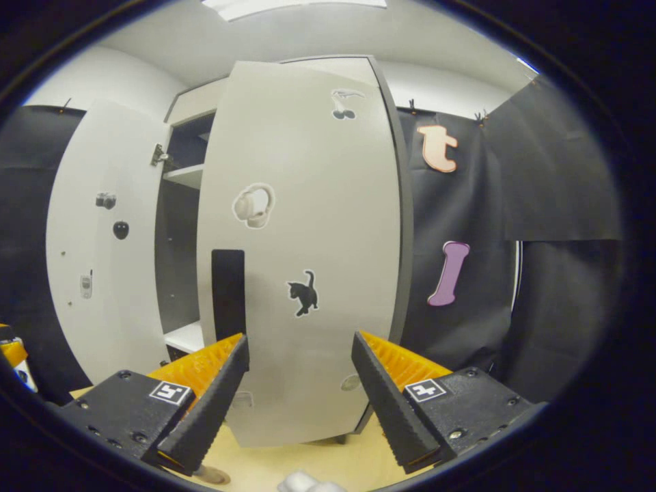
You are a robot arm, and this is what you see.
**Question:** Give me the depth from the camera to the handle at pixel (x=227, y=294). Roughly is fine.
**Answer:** 10 inches

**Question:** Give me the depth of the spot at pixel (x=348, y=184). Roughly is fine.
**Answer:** 11 inches

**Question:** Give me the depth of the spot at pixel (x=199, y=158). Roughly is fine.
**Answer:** 19 inches

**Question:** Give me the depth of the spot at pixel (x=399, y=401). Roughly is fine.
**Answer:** 3 inches

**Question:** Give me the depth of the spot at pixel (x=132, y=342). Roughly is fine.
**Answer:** 10 inches

